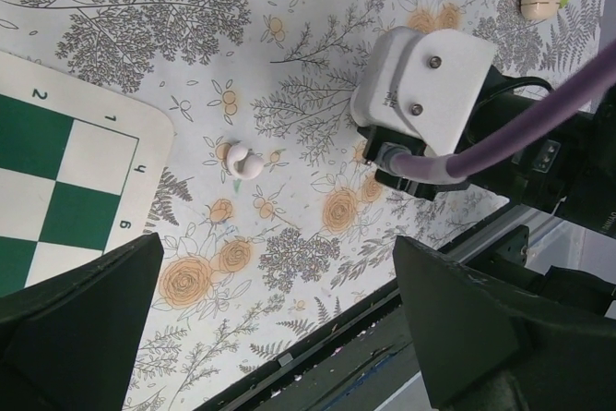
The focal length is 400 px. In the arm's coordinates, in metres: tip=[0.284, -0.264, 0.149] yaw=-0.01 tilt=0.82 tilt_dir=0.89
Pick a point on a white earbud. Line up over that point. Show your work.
White earbud: at (245, 163)
Spot straight below the gripper: (161, 177)
Error right in the picture ≈ 0.060 m
Error up in the picture ≈ 0.004 m
Picture right, in the arm's axes = (cos(yaw), sin(yaw)) = (cos(-0.01), sin(-0.01)) = (1.000, -0.010)
Picture up, in the arm's axes = (-sin(yaw), cos(yaw)) = (0.010, 1.000)
Move = error right × picture right + error up × picture up = 0.060 × (1.000, -0.010) + 0.004 × (0.010, 1.000) = (0.060, 0.003) m
Goal = tip + move = (0.284, -0.264) + (0.060, 0.003) = (0.344, -0.261) m
Length of the move = √(0.060² + 0.003²) = 0.060 m
Lined up to begin with (within 0.02 m)? 0.060 ≥ 0.02, so no
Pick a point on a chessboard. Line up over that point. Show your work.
Chessboard: at (28, 152)
Spot straight below the gripper: (161, 177)
Error right in the picture ≈ -0.072 m
Error up in the picture ≈ 0.022 m
Picture right, in the arm's axes = (cos(yaw), sin(yaw)) = (cos(-0.01), sin(-0.01)) = (1.000, -0.010)
Picture up, in the arm's axes = (-sin(yaw), cos(yaw)) = (0.010, 1.000)
Move = error right × picture right + error up × picture up = -0.072 × (1.000, -0.010) + 0.022 × (0.010, 1.000) = (-0.072, 0.023) m
Goal = tip + move = (0.284, -0.264) + (-0.072, 0.023) = (0.212, -0.241) m
Length of the move = √((-0.072)² + 0.023²) = 0.076 m
Lined up to begin with (within 0.02 m)? 0.076 ≥ 0.02, so no
